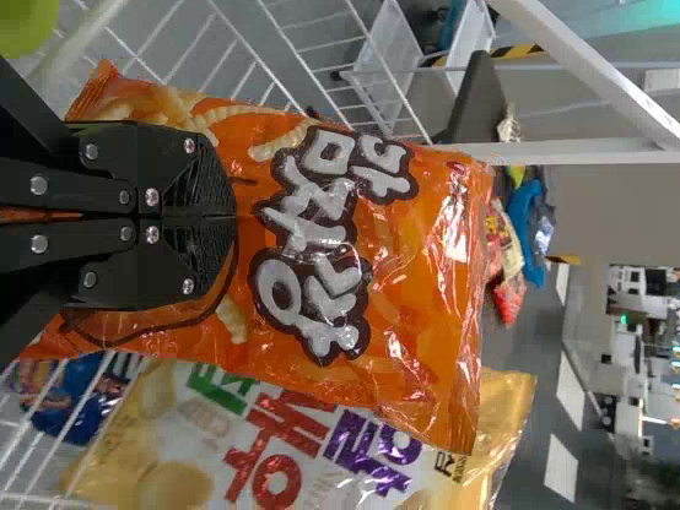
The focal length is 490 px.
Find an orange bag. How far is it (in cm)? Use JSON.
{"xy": [401, 276], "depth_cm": 16.7}
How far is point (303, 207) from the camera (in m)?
0.166
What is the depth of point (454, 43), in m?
1.827
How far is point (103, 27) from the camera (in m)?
0.294
